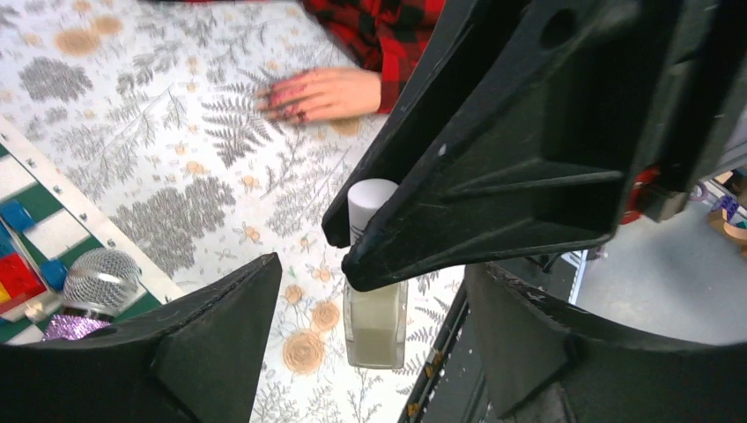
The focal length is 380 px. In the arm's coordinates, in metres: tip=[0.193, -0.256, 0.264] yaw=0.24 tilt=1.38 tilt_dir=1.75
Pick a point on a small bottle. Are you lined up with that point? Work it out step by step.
Small bottle: at (374, 308)
Going straight down, the gripper lands at: (369, 263)
Gap right in the image ≈ -0.004 m
Gap up in the image ≈ -0.023 m
Image right, in the arm's axes = (cos(yaw), sin(yaw)) = (cos(0.24), sin(0.24)) = (0.971, 0.238)
Image up, in the arm's axes = (-sin(yaw), cos(yaw)) = (-0.238, 0.971)
Move = gap right × image right + gap up × image up = -0.004 × (0.971, 0.238) + (-0.023) × (-0.238, 0.971) = (0.002, -0.023) m
New position = tip + move = (0.193, -0.256) + (0.002, -0.023) = (0.195, -0.279) m
Length of the move = √(0.002² + (-0.023)²) = 0.023 m
Lined up (within 0.02 m)? 0.023 ≥ 0.02, so no
